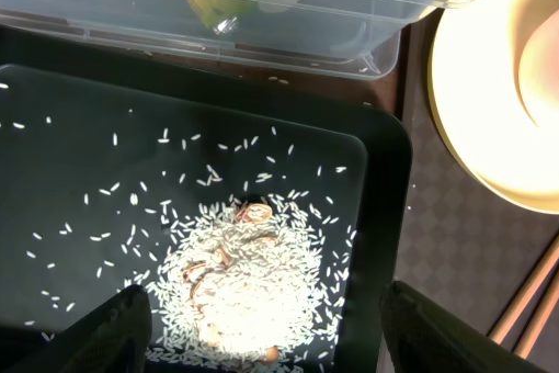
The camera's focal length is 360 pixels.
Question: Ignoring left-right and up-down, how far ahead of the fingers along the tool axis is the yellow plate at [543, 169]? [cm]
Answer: 16.6 cm.

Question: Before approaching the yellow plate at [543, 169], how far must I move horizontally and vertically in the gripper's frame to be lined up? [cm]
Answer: 20.8 cm right, 3.8 cm down.

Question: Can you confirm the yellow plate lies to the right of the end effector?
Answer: Yes.

